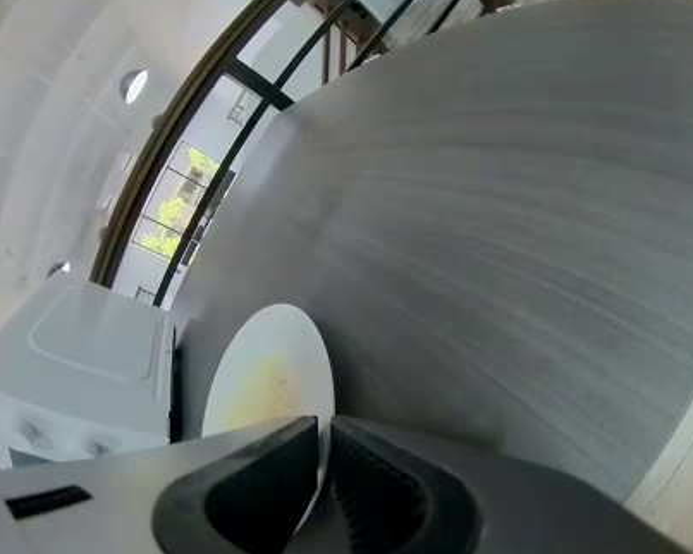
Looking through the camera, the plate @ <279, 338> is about 6.2 inches away.
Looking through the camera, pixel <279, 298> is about 8.4 inches away.
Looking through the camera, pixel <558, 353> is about 2.9 inches away.
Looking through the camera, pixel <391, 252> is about 5.7 inches away.
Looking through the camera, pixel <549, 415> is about 2.6 inches away.
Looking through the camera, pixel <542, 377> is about 2.9 inches away.
